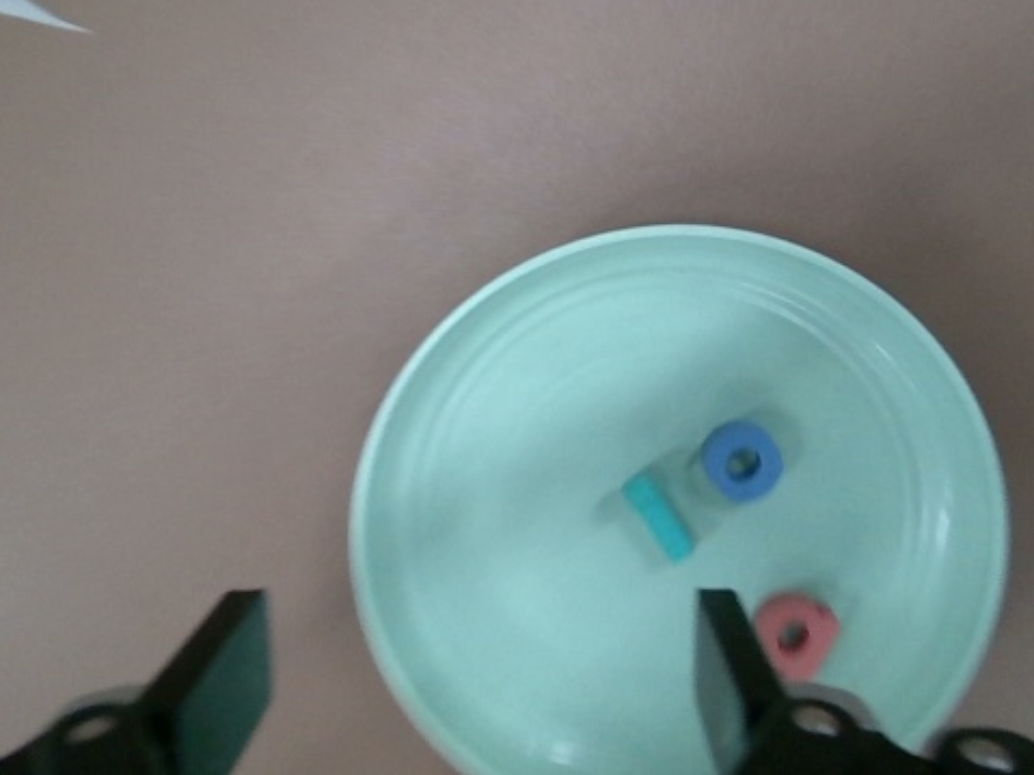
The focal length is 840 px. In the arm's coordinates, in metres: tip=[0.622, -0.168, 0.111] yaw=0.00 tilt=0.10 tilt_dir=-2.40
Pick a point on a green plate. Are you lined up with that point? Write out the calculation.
Green plate: at (488, 488)
Where the gripper would land: (527, 441)
Error right in the picture ~ -0.013 m
Error up in the picture ~ -0.016 m
Picture right, in the arm's axes = (cos(yaw), sin(yaw)) = (cos(0.00), sin(0.00)) = (1.000, 0.000)
Picture up, in the arm's axes = (-sin(yaw), cos(yaw)) = (0.000, 1.000)
Move = error right * picture right + error up * picture up = -0.013 * (1.000, 0.000) + (-0.016) * (0.000, 1.000) = (-0.013, -0.016) m
Goal = tip + move = (0.622, -0.168) + (-0.013, -0.016) = (0.609, -0.184) m
Distance to move = sqrt((-0.013)**2 + (-0.016)**2) = 0.021 m
Lined up (within 0.02 m)? 0.021 >= 0.02, so no
